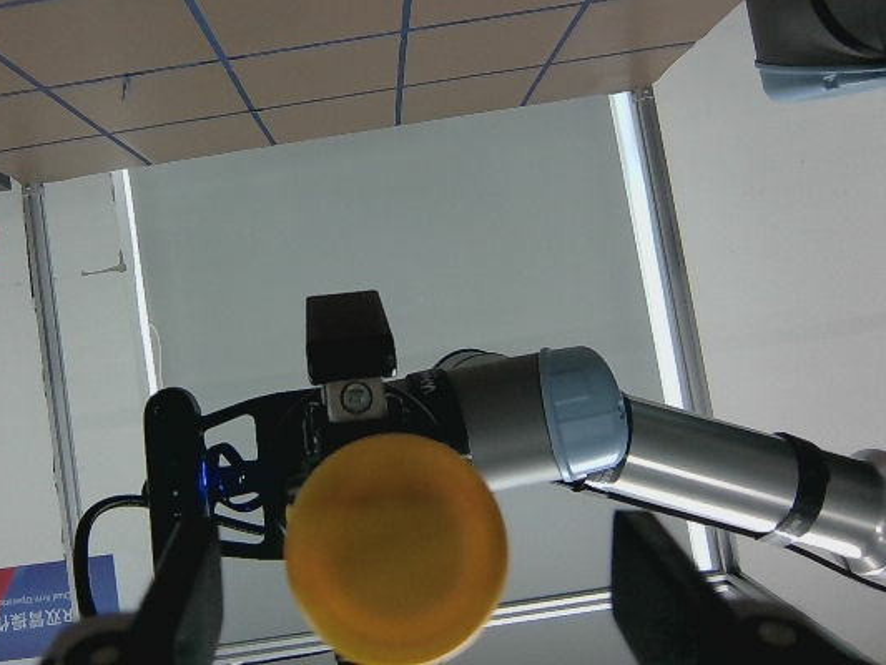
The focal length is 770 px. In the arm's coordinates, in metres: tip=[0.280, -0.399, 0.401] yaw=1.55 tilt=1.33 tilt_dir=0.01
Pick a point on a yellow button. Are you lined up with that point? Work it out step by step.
Yellow button: at (396, 556)
Going straight down, the gripper lands: above the image
Offset right in the image: about -0.004 m
Offset up in the image: about 0.023 m, after correcting for the viewing angle (in raw pixels, the point is below the landing spot)
Image right, in the arm's axes = (cos(yaw), sin(yaw)) = (cos(1.55), sin(1.55)) = (0.021, 1.000)
Image up, in the arm's axes = (-sin(yaw), cos(yaw)) = (-1.000, 0.021)
Move = offset right * image right + offset up * image up = -0.004 * (0.021, 1.000) + 0.023 * (-1.000, 0.021) = (-0.023, -0.004) m
New position = tip + move = (0.280, -0.399) + (-0.023, -0.004) = (0.257, -0.403) m
Distance to move = sqrt((-0.023)^2 + (-0.004)^2) = 0.023 m
Lined up (within 0.02 m)? 0.023 >= 0.02, so no
